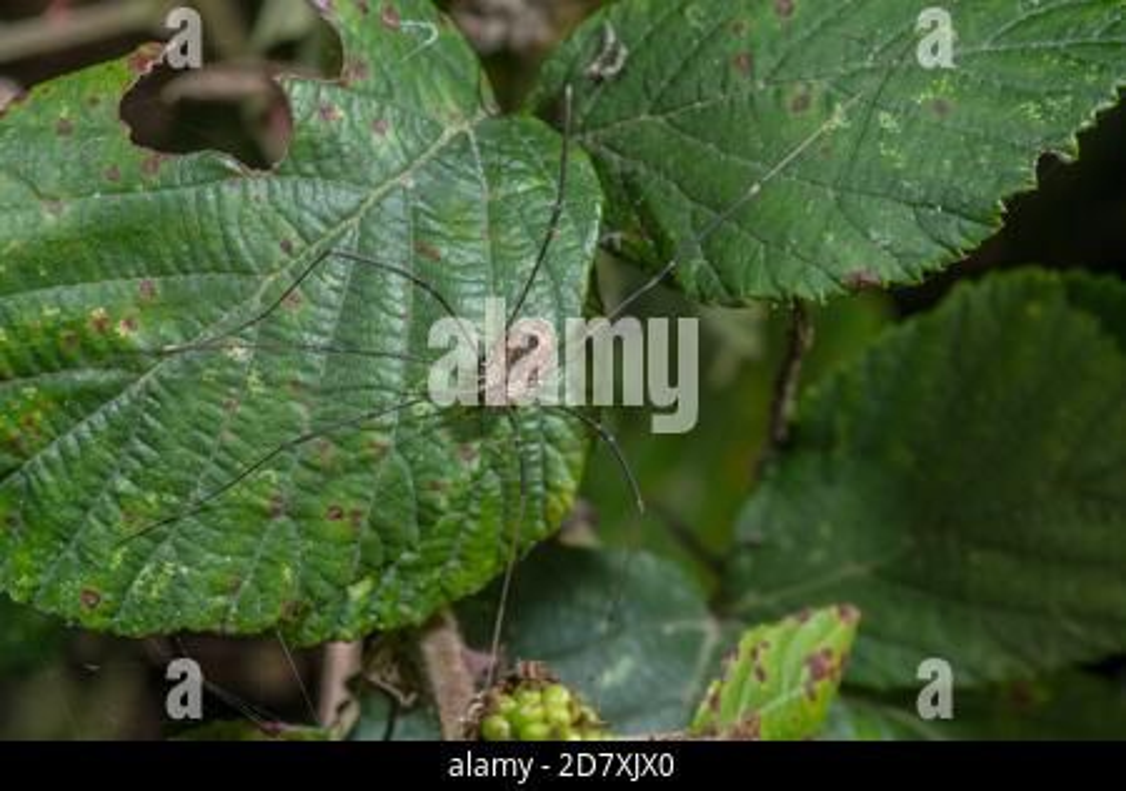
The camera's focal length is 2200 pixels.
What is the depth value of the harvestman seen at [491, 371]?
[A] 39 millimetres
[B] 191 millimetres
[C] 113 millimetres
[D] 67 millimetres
[B] 191 millimetres
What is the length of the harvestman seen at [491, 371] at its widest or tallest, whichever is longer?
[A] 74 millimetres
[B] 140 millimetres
[A] 74 millimetres
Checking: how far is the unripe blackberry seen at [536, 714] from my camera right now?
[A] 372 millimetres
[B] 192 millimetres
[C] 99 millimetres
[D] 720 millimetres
[B] 192 millimetres
